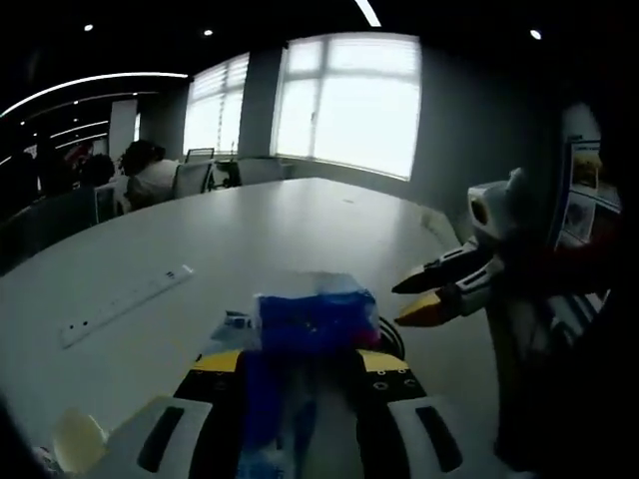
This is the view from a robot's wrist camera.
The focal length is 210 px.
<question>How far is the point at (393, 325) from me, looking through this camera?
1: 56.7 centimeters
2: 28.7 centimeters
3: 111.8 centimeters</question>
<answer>2</answer>
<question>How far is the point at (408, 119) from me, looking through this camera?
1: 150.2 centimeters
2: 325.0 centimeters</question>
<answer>1</answer>
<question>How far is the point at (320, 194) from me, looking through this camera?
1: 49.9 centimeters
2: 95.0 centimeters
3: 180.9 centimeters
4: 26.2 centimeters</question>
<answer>2</answer>
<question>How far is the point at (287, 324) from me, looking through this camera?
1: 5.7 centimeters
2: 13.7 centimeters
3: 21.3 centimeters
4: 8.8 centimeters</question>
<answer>3</answer>
